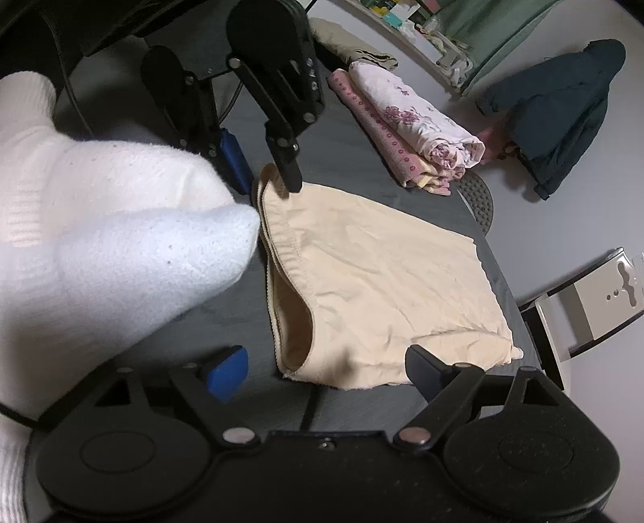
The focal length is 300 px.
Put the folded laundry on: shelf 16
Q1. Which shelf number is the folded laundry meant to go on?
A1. The folded laundry should go on shelf 16.

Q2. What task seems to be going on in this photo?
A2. A robot seems to be handling or folding cloth items on a table.

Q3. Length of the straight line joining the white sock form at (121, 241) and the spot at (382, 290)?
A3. approx 0.198 m

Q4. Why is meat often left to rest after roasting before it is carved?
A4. Resting lets the juices settle back through the meat, so less runs out when it is cut.

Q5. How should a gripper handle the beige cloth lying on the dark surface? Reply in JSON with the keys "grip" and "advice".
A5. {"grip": "gentle pinch on an edge", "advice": "lift slowly and smooth it out so the fabric does not bunch up"}

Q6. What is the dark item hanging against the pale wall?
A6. It is a dark piece of clothing that looks like a jacket.

